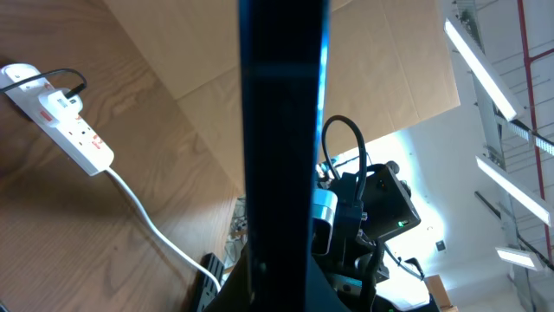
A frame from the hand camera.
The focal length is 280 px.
### Give the depth of the spot at (x=63, y=14) relative to the camera. Report lengths in metres. Tell me briefly.
The spot at (x=63, y=14) is at a depth of 0.61 meters.

### What distance is there between the spot at (x=431, y=240) and the spot at (x=63, y=14) (metres)? Tell me briefly.
The spot at (x=63, y=14) lies at a distance from the spot at (x=431, y=240) of about 4.97 meters.

### What's the depth of the spot at (x=431, y=240) in this frame (metres)? Tell me briefly.
The depth of the spot at (x=431, y=240) is 4.35 meters.

### Estimate the camera's range to the spot at (x=53, y=229). Report lengths in metres. Tell me briefly.
The range from the camera to the spot at (x=53, y=229) is 0.41 meters.

